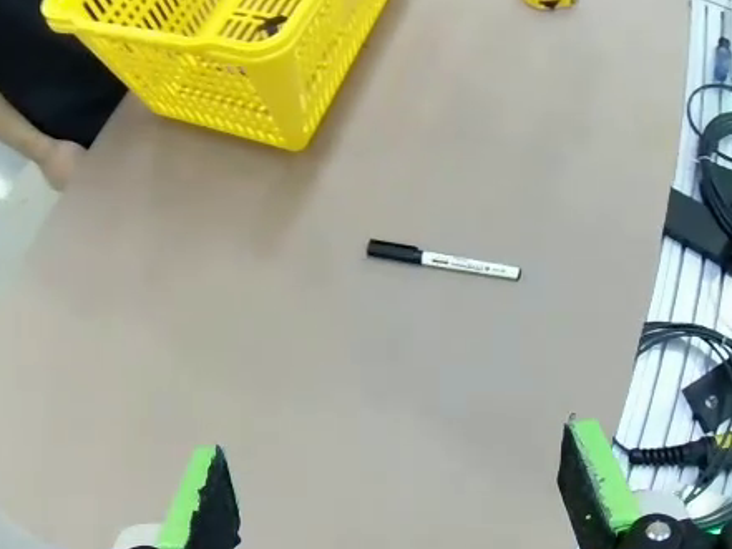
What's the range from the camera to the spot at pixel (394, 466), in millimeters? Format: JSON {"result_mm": 467}
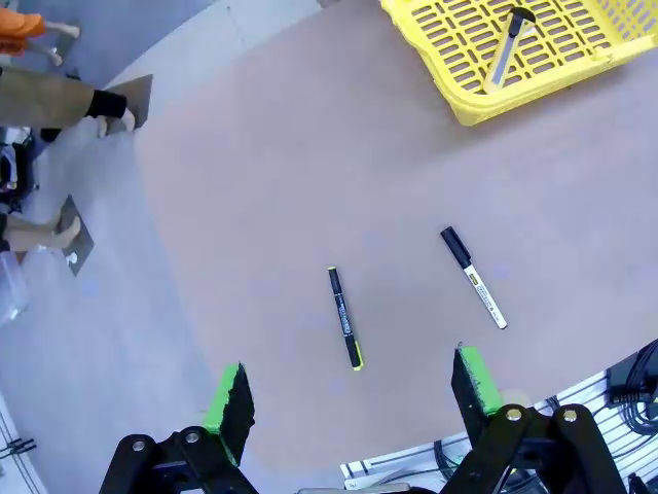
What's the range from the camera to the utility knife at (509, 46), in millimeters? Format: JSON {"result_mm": 369}
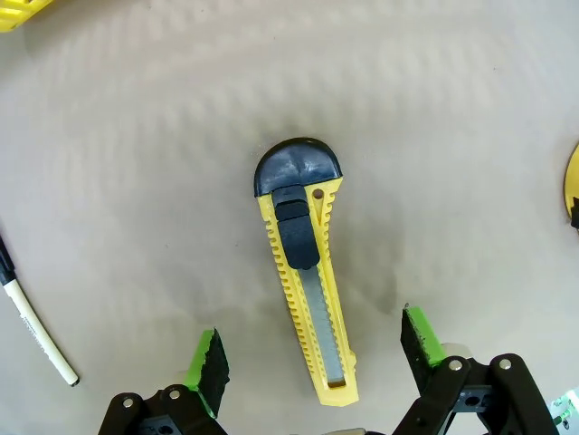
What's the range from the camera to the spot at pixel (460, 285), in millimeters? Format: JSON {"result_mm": 152}
